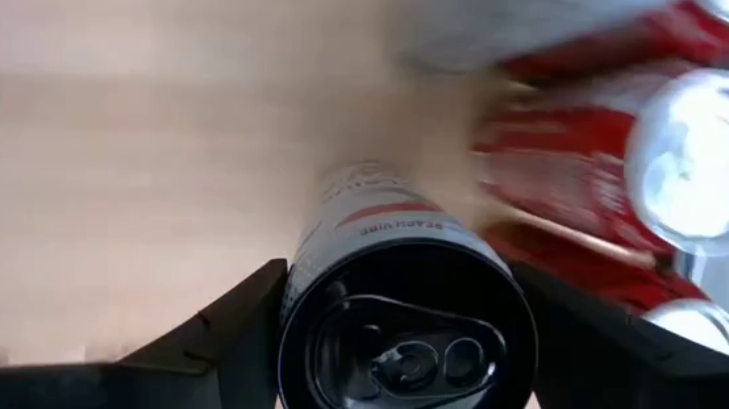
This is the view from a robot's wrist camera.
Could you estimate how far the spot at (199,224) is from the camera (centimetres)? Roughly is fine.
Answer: 23
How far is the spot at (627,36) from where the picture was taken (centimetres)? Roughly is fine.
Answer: 14
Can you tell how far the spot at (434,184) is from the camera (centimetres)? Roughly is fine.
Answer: 25
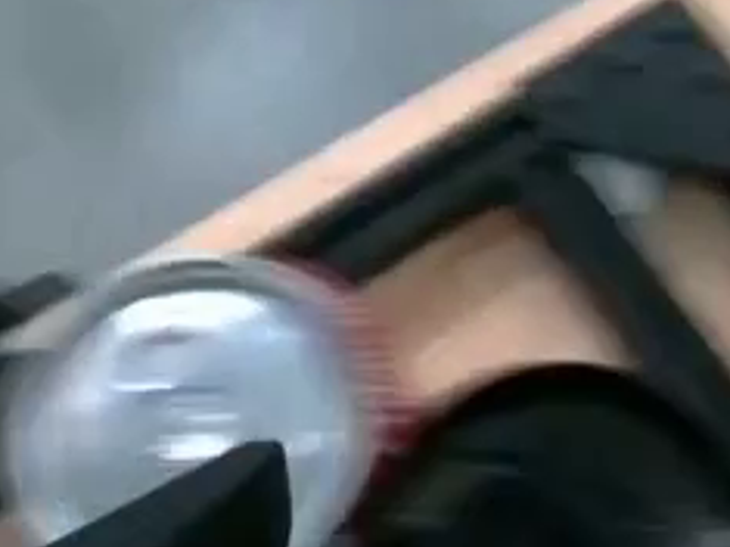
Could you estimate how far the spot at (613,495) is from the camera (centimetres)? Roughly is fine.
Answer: 12
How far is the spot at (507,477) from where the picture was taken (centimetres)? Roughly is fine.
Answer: 12
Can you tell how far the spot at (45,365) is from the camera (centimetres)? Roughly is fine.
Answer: 18
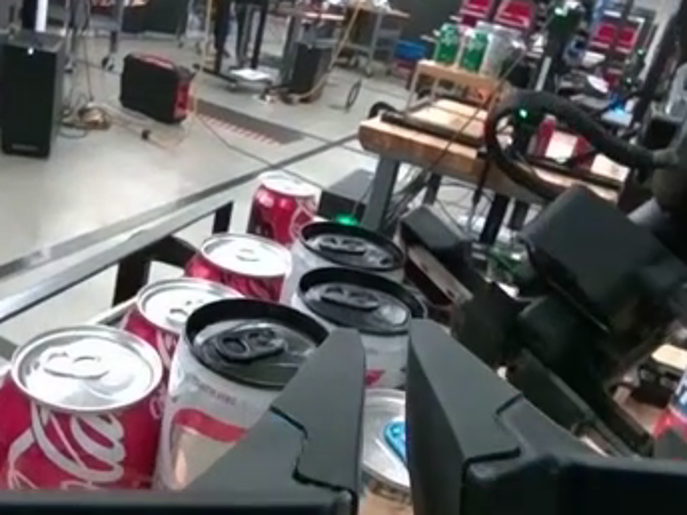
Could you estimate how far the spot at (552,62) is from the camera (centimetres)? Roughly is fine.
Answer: 183
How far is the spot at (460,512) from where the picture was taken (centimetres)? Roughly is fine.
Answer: 7
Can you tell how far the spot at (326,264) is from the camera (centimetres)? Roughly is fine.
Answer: 30
